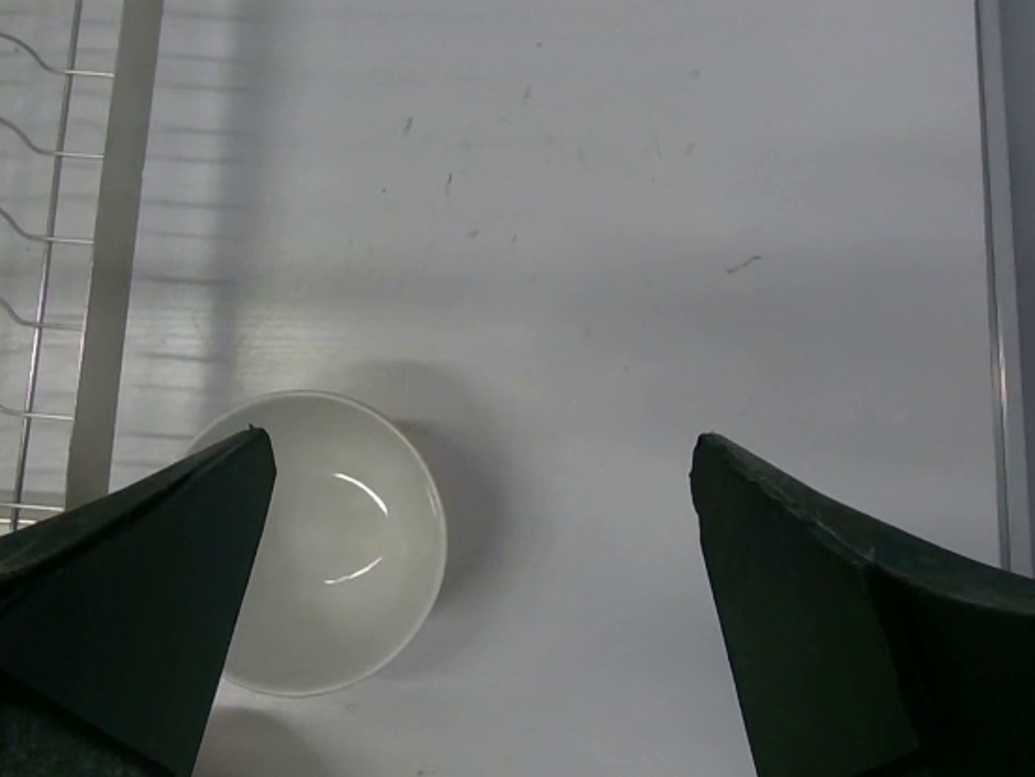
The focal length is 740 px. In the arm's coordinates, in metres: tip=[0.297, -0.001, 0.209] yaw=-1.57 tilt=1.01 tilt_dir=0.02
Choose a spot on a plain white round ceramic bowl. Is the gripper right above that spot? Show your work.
Plain white round ceramic bowl: at (345, 585)
Where the gripper would land: (504, 454)
Error right in the picture ≈ -0.072 m
Error up in the picture ≈ -0.060 m
Picture right, in the arm's axes = (cos(yaw), sin(yaw)) = (cos(-1.57), sin(-1.57)) = (0.001, -1.000)
Picture up, in the arm's axes = (-sin(yaw), cos(yaw)) = (1.000, 0.001)
Move = error right × picture right + error up × picture up = -0.072 × (0.001, -1.000) + (-0.060) × (1.000, 0.001) = (-0.060, 0.072) m
Goal = tip + move = (0.297, -0.001) + (-0.060, 0.072) = (0.237, 0.071) m
Length of the move = √((-0.060)² + 0.072²) = 0.094 m
Lined up (within 0.02 m)? 0.094 ≥ 0.02, so no
